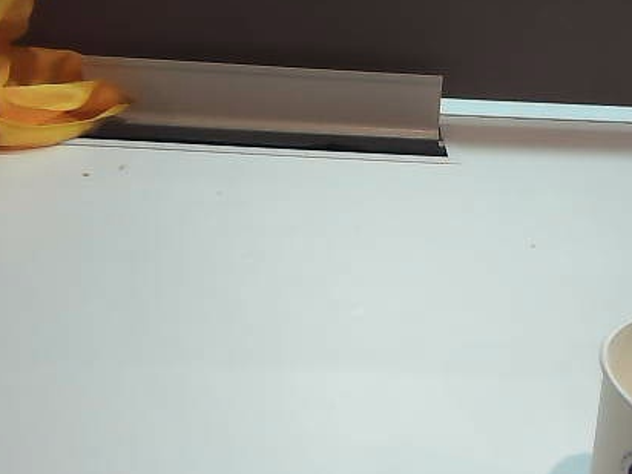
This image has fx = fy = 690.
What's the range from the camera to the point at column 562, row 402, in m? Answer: approximately 0.34 m
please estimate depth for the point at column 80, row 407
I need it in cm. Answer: approximately 35 cm
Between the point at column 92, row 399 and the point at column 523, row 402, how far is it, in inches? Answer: approximately 8 in
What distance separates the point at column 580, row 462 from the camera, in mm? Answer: approximately 304 mm
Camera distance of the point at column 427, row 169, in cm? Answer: approximately 64 cm
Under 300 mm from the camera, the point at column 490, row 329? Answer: nope
